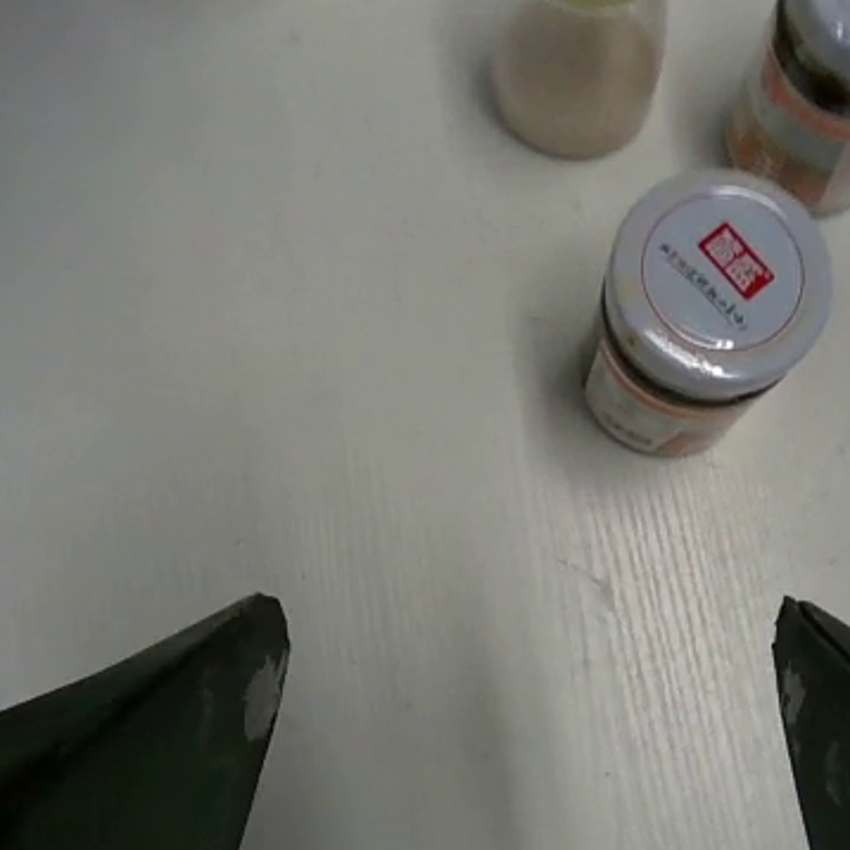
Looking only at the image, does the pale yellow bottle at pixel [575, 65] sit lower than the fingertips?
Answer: No.
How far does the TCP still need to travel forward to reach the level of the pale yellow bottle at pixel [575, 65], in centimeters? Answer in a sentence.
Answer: Moving straight along its axis, the tool tip reaches the level of the pale yellow bottle at pixel [575, 65] after 22.4 cm.
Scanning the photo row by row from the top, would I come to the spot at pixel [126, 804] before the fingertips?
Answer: No.
